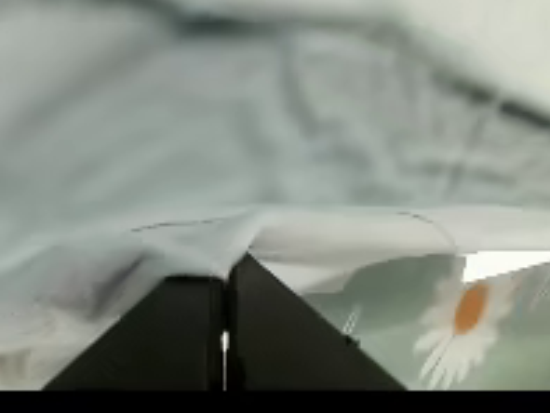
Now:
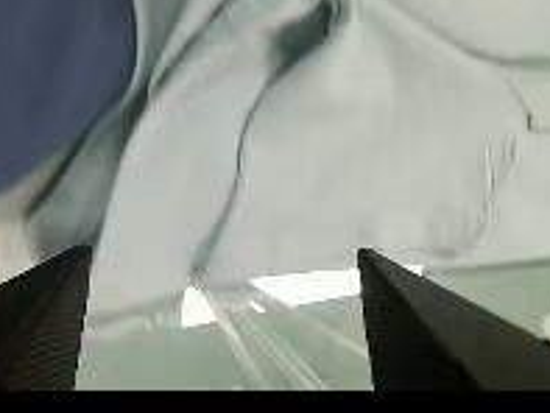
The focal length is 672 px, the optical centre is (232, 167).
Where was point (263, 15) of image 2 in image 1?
out of view
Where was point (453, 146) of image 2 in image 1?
out of view
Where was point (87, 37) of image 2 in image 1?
out of view
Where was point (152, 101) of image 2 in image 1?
out of view
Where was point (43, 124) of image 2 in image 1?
out of view
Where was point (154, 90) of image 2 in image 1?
out of view
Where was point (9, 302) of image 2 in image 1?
on the gripper
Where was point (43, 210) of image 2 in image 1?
out of view
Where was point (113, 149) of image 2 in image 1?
out of view
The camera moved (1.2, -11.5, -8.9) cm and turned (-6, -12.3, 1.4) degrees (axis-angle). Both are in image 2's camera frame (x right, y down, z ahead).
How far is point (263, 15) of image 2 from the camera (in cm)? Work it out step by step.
Same point in image 1: out of view, so can't triangulate
Estimated depth ≈ 28.9 cm
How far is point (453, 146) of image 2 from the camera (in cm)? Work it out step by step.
Same point in image 1: out of view, so can't triangulate
Estimated depth ≈ 37.9 cm
